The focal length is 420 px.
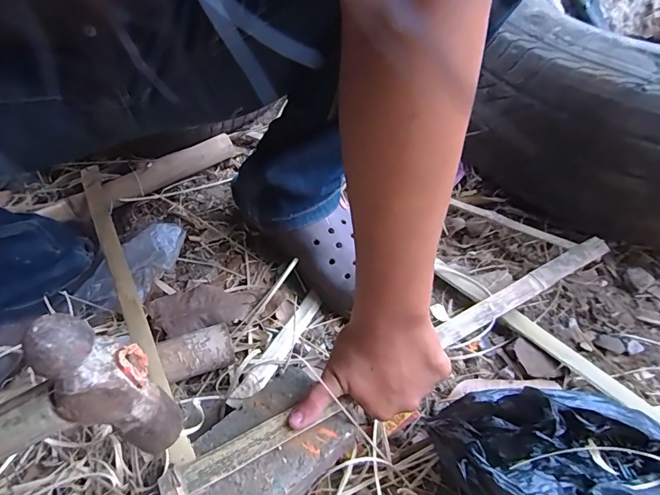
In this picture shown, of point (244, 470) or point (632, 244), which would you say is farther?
point (632, 244)

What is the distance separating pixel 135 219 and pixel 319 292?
0.301m

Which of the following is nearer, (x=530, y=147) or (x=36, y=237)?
(x=36, y=237)

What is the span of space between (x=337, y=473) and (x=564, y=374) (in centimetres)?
25.0

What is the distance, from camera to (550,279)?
0.465 meters

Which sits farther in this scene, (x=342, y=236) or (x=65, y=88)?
(x=342, y=236)

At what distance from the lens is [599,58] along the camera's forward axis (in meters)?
0.474

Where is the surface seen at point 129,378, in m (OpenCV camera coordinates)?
(-0.092, 0.060, 0.177)

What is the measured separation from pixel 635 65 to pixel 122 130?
1.670 ft

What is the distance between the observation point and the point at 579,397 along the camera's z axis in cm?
39.8

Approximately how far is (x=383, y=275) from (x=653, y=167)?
34.7 cm

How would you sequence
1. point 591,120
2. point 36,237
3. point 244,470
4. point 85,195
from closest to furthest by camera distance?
point 244,470, point 36,237, point 591,120, point 85,195

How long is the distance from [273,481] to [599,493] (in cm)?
27.5

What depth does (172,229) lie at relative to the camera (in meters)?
0.507

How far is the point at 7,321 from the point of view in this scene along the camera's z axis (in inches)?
15.38

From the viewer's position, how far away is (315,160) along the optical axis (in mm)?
438

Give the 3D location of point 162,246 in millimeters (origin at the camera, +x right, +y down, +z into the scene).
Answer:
(-209, 0, 495)

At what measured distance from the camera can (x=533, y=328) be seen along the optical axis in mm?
468

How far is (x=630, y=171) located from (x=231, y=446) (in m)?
0.484

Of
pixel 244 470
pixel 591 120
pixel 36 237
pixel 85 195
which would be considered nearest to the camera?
pixel 244 470

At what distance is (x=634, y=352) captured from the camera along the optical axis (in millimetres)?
483

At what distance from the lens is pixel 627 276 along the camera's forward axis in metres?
0.540

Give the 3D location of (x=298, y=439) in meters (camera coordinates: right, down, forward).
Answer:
(-0.028, 0.159, 0.334)
